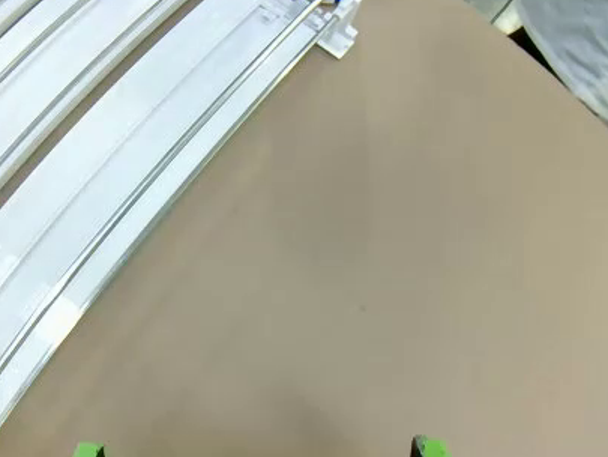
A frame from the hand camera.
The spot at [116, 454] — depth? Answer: about 0.223 m
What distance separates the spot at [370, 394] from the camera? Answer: about 0.258 m
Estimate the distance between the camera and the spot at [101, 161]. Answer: about 0.254 m
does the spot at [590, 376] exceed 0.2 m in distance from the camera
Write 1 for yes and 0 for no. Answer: 1
